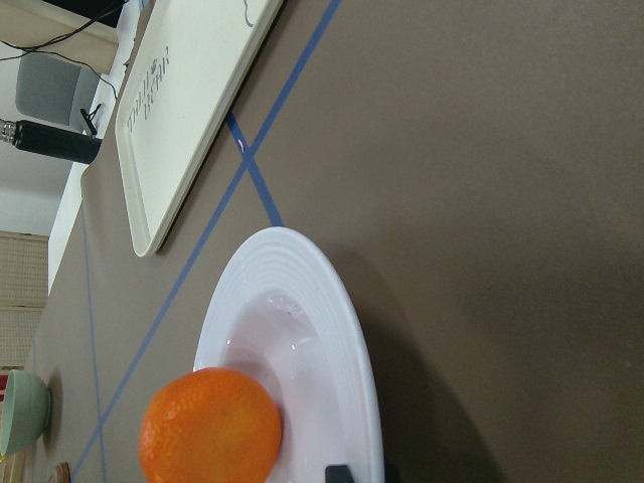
The distance from the camera to the point at (156, 235) is 0.435 m.
Along the camera's viewing axis, the point at (302, 449) is 0.215 m out.
Seen from the camera, the point at (87, 416) lies at a depth of 0.589 m.
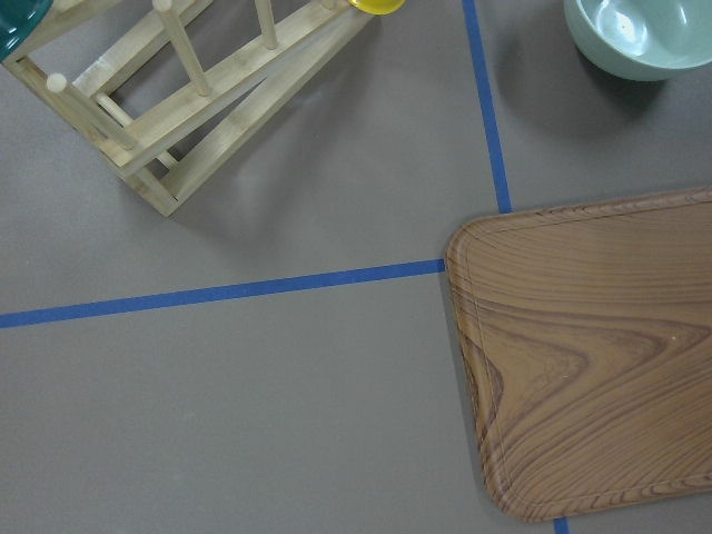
The distance from the camera to the point at (21, 491) is 0.353 m.
Along the camera's viewing axis, the point at (174, 413) is 0.364 m out.
Seen from the camera, the point at (203, 208) lies at a depth of 0.389 m.
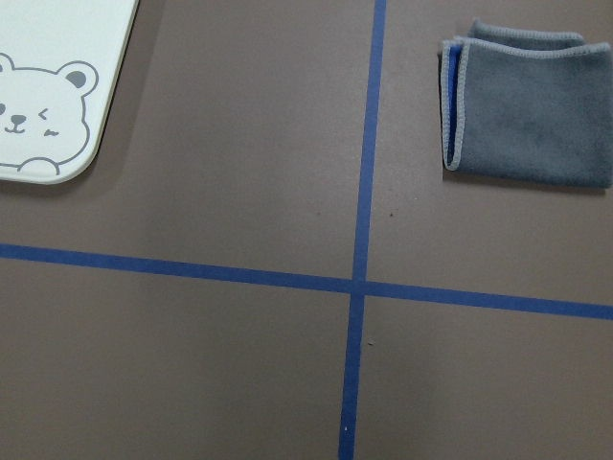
The distance from the camera to the point at (195, 14) is 0.377 m.
Along the camera's viewing axis, the point at (218, 154) is 0.341 m out.
Seen from the camera, the point at (84, 386) lies at a depth of 0.291 m.
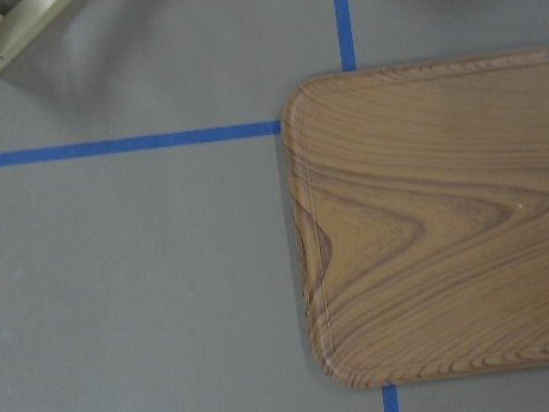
The distance from the camera to the point at (172, 190) is 0.394 m.
Along the camera's viewing axis, the point at (417, 339) is 0.375 m out.
Seen from the camera, the point at (60, 233) lies at a depth of 0.394 m.
